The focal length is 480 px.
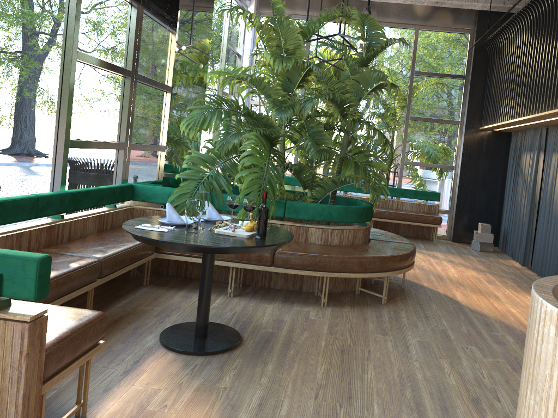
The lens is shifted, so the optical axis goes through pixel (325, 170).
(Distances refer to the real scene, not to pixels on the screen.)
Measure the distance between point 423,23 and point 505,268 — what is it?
14.7 feet

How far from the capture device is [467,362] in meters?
3.32

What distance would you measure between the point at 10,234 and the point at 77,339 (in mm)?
1400

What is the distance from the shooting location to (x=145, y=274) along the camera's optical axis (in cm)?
426

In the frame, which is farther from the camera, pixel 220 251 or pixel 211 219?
pixel 211 219

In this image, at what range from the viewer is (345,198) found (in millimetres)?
5598

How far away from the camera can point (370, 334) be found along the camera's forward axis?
3657 millimetres

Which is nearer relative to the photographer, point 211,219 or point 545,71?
point 211,219

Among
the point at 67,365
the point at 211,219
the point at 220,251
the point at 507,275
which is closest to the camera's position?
the point at 67,365

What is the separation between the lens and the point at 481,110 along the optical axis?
27.7 ft

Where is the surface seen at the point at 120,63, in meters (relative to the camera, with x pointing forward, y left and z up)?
(4.56, 1.93, 1.00)

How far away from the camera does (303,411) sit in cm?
248

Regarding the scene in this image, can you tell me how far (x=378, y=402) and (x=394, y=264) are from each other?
71.9 inches

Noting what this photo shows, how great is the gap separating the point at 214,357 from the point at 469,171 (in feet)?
21.3

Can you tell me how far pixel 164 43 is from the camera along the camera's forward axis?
4.71 meters

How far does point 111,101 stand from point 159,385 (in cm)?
283

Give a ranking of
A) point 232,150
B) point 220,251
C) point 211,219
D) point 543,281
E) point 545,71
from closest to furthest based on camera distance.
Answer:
point 543,281 → point 220,251 → point 211,219 → point 232,150 → point 545,71

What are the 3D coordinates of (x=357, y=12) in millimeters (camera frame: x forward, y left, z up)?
(5217, -343, 1707)

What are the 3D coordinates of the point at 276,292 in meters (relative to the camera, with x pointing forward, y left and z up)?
(4.49, 0.45, -1.13)

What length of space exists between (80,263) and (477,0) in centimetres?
700

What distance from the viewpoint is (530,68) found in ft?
20.7

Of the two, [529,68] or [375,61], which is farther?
[375,61]

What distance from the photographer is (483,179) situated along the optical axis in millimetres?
8485
